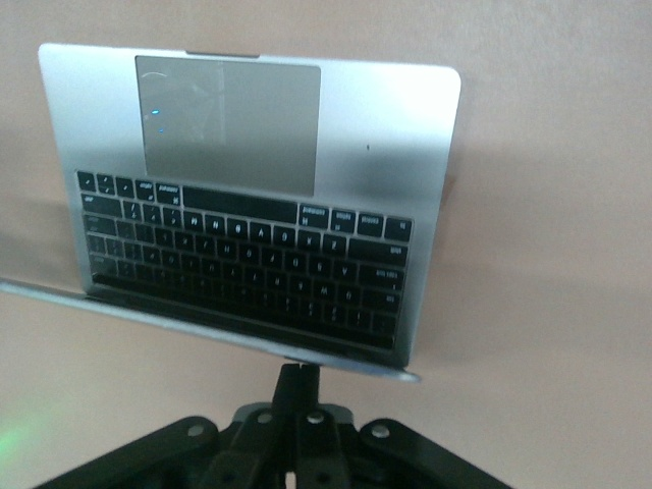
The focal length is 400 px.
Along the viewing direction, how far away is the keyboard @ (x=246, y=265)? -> 31cm
